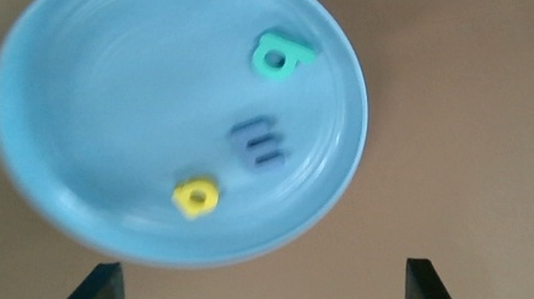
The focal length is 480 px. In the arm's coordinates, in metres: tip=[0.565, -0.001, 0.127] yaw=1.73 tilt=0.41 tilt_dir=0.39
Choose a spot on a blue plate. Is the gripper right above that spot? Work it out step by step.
Blue plate: at (166, 72)
Spot straight below the gripper: (256, 95)
Offset right in the image ≈ -0.049 m
Offset up in the image ≈ 0.018 m
Image right, in the arm's axes = (cos(yaw), sin(yaw)) = (cos(1.73), sin(1.73)) = (-0.159, 0.987)
Image up, in the arm's axes = (-sin(yaw), cos(yaw)) = (-0.987, -0.159)
Move = offset right × image right + offset up × image up = -0.049 × (-0.159, 0.987) + 0.018 × (-0.987, -0.159) = (-0.010, -0.051) m
Goal = tip + move = (0.565, -0.001) + (-0.010, -0.051) = (0.555, -0.052) m
Length of the move = √((-0.010)² + (-0.051)²) = 0.052 m
Lined up (within 0.02 m)? 0.052 ≥ 0.02, so no
